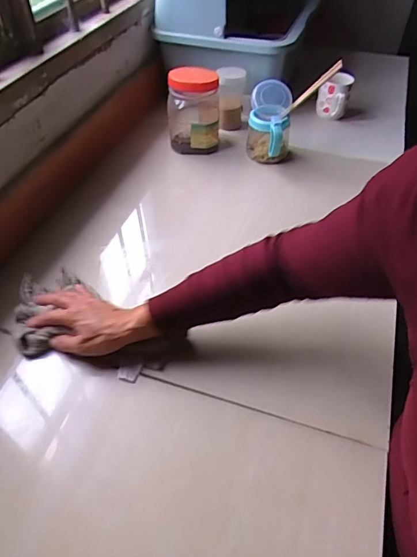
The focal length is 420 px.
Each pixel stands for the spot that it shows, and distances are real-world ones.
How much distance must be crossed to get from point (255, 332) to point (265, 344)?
0.022 metres

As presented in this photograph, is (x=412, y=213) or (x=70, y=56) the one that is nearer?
(x=412, y=213)

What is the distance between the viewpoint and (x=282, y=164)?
85.2cm

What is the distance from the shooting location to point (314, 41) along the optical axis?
1159 mm

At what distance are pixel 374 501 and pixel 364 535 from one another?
0.035 meters

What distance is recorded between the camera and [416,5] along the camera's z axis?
161.0 centimetres

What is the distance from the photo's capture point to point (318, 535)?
41.1 cm

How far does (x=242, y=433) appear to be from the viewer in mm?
473

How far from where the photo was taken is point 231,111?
3.026 ft

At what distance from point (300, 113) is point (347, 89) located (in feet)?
0.373

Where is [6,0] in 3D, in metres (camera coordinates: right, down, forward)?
(-0.286, -0.391, 0.593)

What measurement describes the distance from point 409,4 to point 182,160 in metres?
1.340

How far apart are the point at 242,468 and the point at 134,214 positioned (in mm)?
798

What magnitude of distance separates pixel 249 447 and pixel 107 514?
16.1 cm

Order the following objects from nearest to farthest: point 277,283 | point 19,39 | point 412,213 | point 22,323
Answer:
point 412,213
point 277,283
point 22,323
point 19,39

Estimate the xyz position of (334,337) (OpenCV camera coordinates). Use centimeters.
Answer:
(16.4, 7.6, 54.5)

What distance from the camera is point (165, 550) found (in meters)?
0.404

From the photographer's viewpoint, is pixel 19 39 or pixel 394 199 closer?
pixel 394 199

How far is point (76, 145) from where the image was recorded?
0.809 m

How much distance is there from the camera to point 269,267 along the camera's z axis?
0.480 m

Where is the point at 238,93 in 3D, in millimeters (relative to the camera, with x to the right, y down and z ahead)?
(64, -396, 902)

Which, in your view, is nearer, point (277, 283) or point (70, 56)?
point (277, 283)

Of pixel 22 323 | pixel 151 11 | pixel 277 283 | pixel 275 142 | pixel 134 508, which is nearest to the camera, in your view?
pixel 134 508
